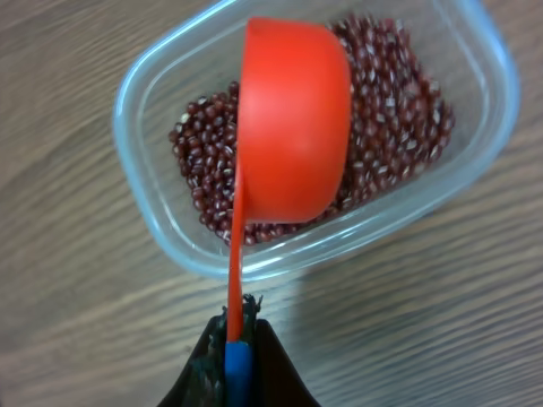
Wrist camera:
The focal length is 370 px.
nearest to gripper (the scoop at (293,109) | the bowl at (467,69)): The scoop.
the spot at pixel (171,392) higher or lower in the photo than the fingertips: Lower.
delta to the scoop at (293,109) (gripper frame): Right by 1.1 cm, up by 5.5 cm, forward by 1.9 cm.
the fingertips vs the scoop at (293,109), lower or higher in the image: Lower.
